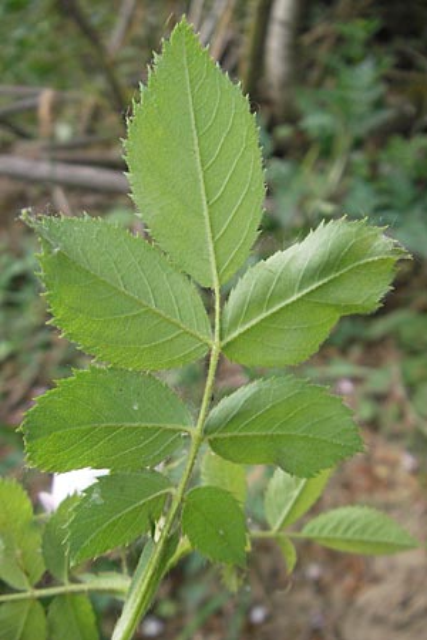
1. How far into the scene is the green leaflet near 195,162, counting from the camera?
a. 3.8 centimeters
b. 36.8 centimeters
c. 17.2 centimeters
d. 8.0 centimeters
c.
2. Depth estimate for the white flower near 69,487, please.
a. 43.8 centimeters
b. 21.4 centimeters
b.
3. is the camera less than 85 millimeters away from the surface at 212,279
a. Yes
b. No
b.
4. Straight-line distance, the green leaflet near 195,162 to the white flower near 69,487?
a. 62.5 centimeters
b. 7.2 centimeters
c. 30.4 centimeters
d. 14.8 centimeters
b.
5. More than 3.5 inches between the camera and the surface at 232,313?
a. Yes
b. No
a.
